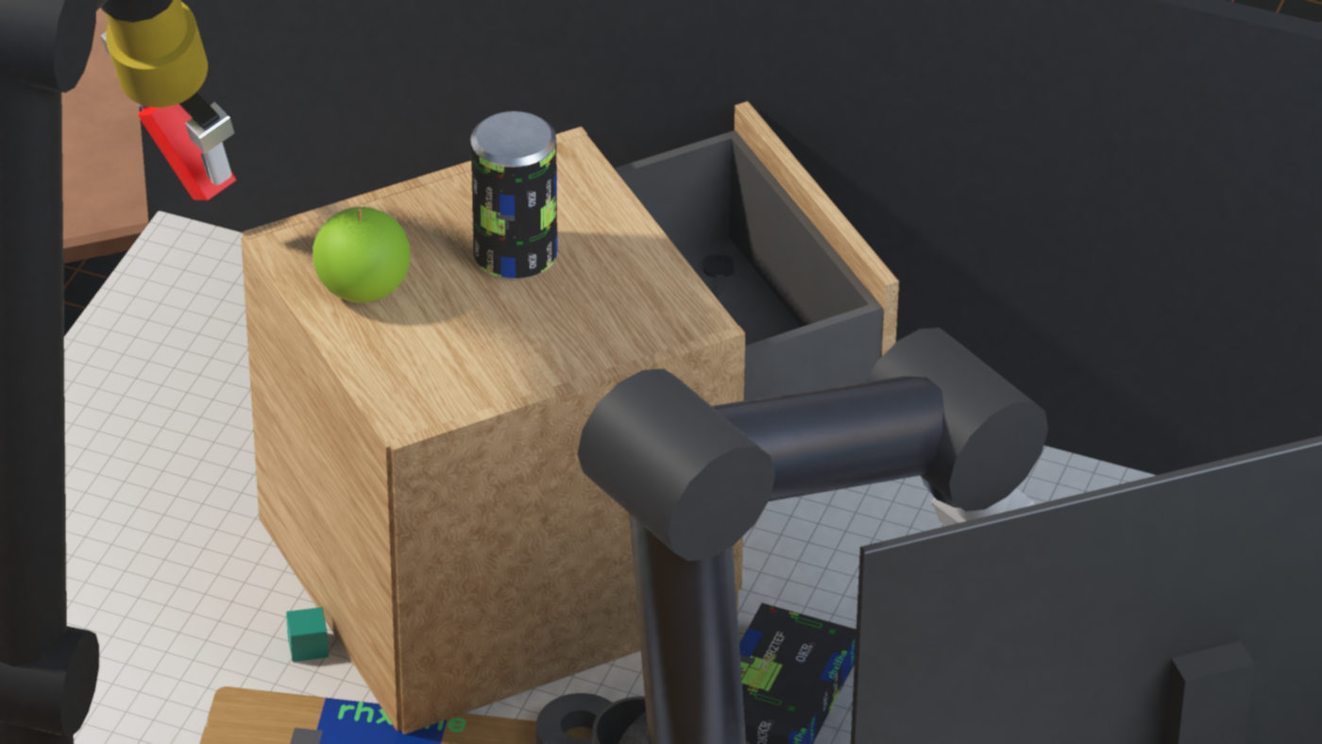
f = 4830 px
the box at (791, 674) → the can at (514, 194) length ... 1.5 ft.
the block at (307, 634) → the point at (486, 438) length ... 1.0 ft.
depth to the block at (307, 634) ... 12.7 ft.
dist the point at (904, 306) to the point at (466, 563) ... 1.7 ft.
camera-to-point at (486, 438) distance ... 12.0 ft.
